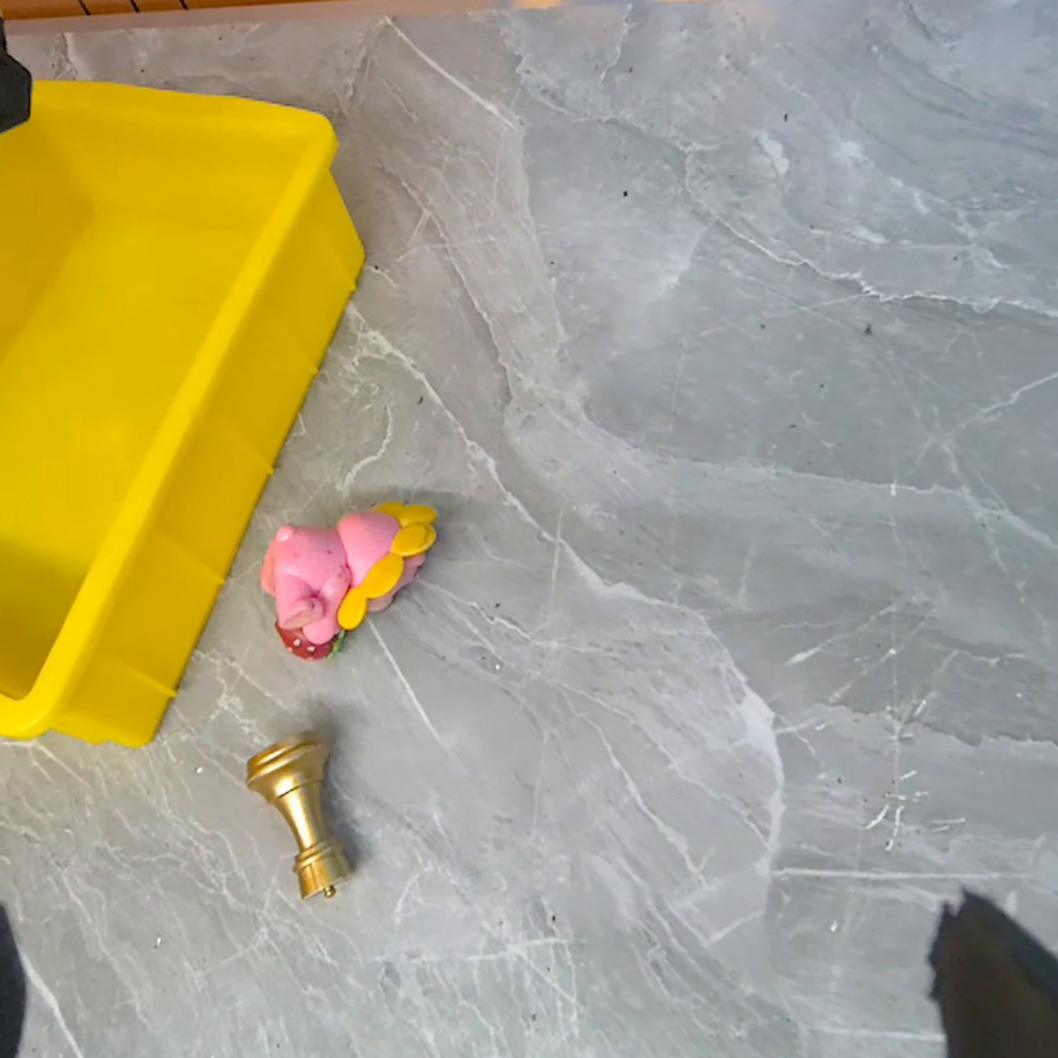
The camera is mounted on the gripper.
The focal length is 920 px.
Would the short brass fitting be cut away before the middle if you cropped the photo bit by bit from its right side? No.
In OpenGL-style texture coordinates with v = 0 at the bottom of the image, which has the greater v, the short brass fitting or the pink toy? The pink toy.
